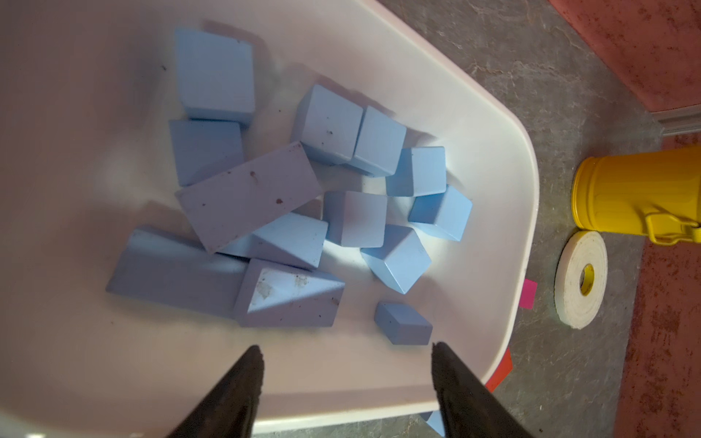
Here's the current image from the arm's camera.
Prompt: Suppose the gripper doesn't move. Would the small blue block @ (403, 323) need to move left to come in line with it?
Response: yes

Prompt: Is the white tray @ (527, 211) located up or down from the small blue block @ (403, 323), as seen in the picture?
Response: up

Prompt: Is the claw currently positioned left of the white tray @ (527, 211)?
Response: yes

